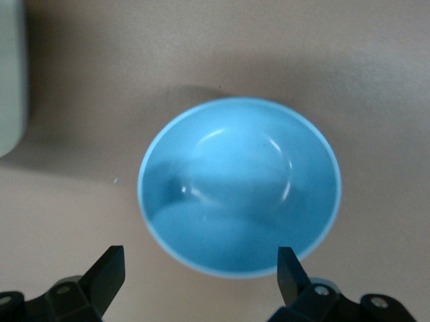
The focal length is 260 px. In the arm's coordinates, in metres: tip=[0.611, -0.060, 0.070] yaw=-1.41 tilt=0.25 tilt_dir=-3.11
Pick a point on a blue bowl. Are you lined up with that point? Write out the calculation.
Blue bowl: pixel (238, 187)
Where the gripper would land: (205, 219)
Gap right in the image: about 0.027 m
Gap up in the image: about 0.024 m
Image right, in the arm's axes = (cos(yaw), sin(yaw)) = (cos(-1.41), sin(-1.41)) = (0.160, -0.987)
Image up, in the arm's axes = (-sin(yaw), cos(yaw)) = (0.987, 0.160)
Move = gap right * image right + gap up * image up = 0.027 * (0.160, -0.987) + 0.024 * (0.987, 0.160) = (0.028, -0.023) m
New position = tip + move = (0.611, -0.060) + (0.028, -0.023) = (0.639, -0.083) m
Distance to move = sqrt(0.028^2 + (-0.023)^2) = 0.036 m
Lined up (within 0.02 m)? 0.036 >= 0.02, so no
